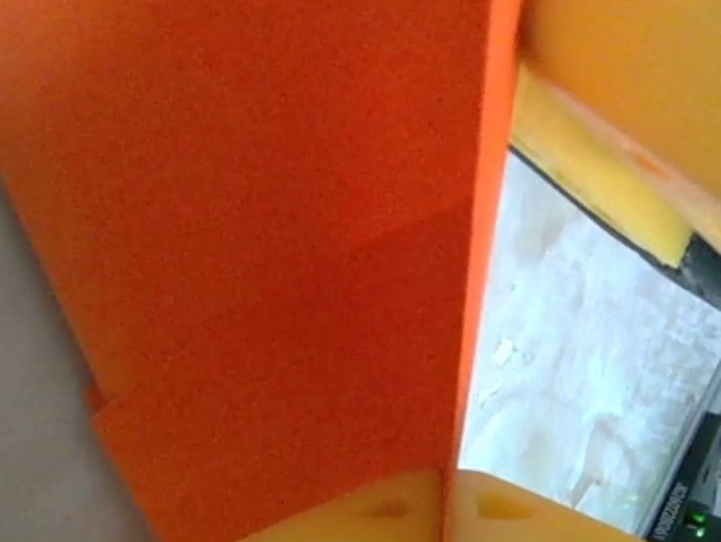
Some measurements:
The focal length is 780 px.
What's the distance to the spot at (22,73) from the camera position in cm? Round it. Leave out the unit.

7

Looking at this photo, what's the depth of the spot at (170,205) in cm? Round it. Leave out the unit.

8

What's the camera's distance to the spot at (6,34) in cm? Round it. Leave out the unit.

7

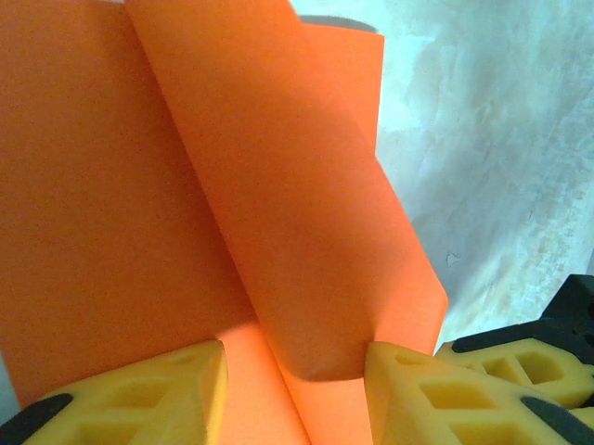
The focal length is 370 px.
What's the distance to the spot at (478,321) from the camera position in cm? Round it. Leave out the unit.

23

Looking at this photo, what's the depth of the spot at (416,269) in cm? Round it. Leave out the unit.

9

What's the camera's distance to the spot at (416,138) in cm? Round it. Leave out the unit.

13

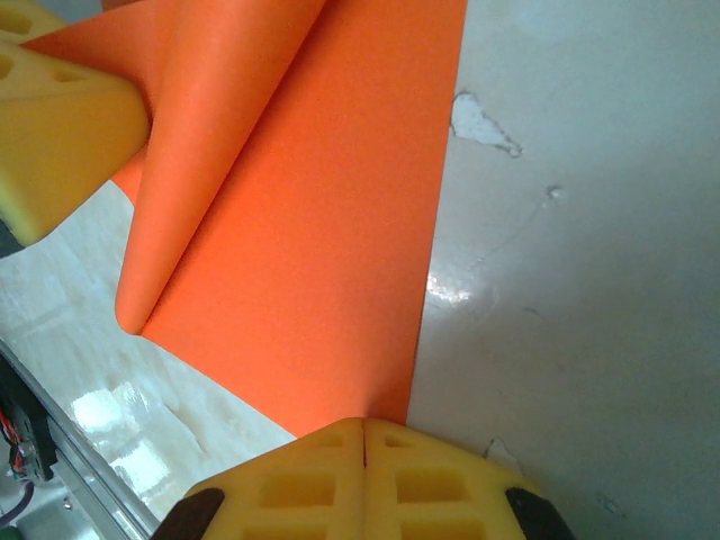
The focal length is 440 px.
What's the distance to the spot at (246,411) from the camera position in cm? Round it. Leave out the unit.

12

Looking at this photo, what's the depth of the spot at (252,208) in cm? Round it. Leave out the unit.

9

What's the camera's distance to the spot at (140,155) in cm? Round it. Leave out the unit.

11

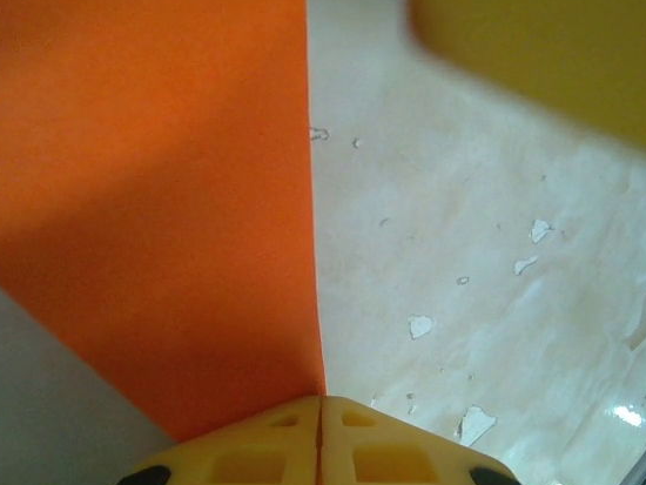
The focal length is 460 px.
What's the distance to the spot at (560,187) from the camera position in cm? Round it. Leave out the unit.

13

Looking at this photo, what's the depth of the spot at (396,113) in cm? Round it. Leave out the unit.

9

What's the camera's distance to the spot at (419,406) in cm? Round it. Leave out the unit.

11

